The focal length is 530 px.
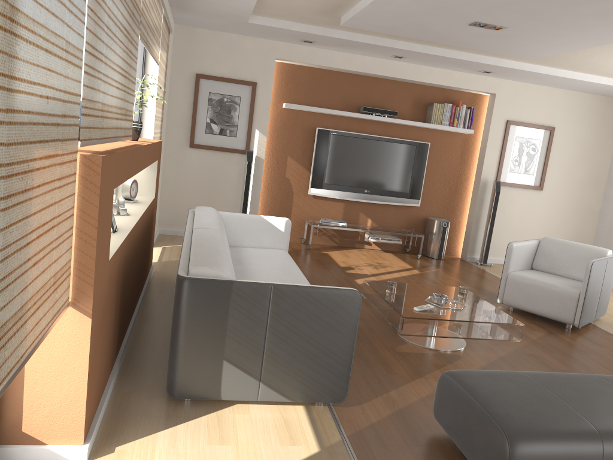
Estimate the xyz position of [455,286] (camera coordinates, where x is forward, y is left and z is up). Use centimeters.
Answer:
(588, -165, -62)

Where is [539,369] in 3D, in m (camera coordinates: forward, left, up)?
(3.71, -1.63, -0.97)

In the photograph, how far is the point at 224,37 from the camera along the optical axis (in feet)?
20.8

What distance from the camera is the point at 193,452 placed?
2.24 metres

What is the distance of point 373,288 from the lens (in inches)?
162

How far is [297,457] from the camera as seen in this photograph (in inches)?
90.8

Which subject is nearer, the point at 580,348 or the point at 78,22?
the point at 78,22

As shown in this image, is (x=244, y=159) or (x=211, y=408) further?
(x=244, y=159)

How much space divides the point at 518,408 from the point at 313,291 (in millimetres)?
1038

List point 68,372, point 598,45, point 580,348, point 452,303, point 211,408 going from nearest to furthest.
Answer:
point 68,372 → point 211,408 → point 452,303 → point 580,348 → point 598,45

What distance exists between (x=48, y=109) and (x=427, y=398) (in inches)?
97.0

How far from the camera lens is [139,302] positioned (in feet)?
12.6

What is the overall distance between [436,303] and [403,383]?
0.88 m

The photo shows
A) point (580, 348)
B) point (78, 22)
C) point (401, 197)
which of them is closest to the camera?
point (78, 22)

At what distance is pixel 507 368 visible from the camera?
3.64 metres

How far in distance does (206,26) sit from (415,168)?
3.25m

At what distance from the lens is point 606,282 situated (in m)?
4.97

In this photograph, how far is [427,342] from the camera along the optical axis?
393cm

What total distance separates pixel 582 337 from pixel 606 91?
4.01m

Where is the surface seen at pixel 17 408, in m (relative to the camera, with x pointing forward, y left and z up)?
(2.02, 1.10, -0.68)

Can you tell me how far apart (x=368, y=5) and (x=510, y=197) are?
13.5 ft

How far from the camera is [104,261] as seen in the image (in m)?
2.19

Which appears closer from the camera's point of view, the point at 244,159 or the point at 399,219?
the point at 244,159
